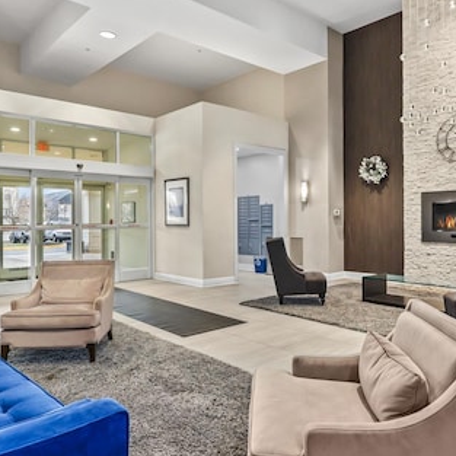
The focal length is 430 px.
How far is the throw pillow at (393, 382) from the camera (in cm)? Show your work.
Edges: (376, 333), (377, 421)
Actual span ≈ 36.5 cm
Span in the image = √((377 − 376)² + (421 − 333)²) = 88 px
Distance = focal length × actual span ÷ span in the image = 430 × 36.5 ÷ 88 = 178.4 cm
